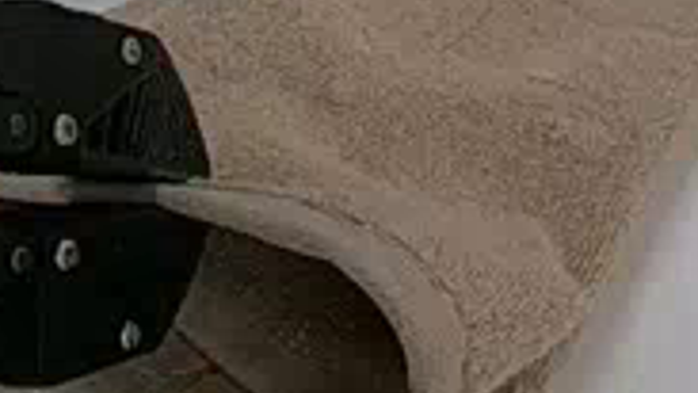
[request] How far does pixel <638, 372> lie from the point of view of this shot?
A) 0.223 metres
B) 0.351 metres
[reply] A
[request] How far would I have to move to get from pixel <333, 158> to the towel near <509, 20> in a straight line?
A) 0.010 metres
B) 0.100 metres
C) 0.022 metres
D) 0.047 metres
[reply] B
[request] How much more distant than pixel <287, 303> is the towel near <509, 20>?
A) 0.041 metres
B) 0.089 metres
C) 0.060 metres
[reply] B
[request] If I'm looking through this camera, how far away is pixel <692, 28>?
A) 0.313 metres
B) 0.455 metres
[reply] A
[request] Depth to pixel <333, 158>, please.
A) 0.245 metres
B) 0.907 metres
C) 1.744 metres
D) 0.471 metres
[reply] A
[request] Pixel <471, 196> and pixel <257, 322>: which one is nearer to the camera?
A) pixel <471, 196>
B) pixel <257, 322>
[reply] B
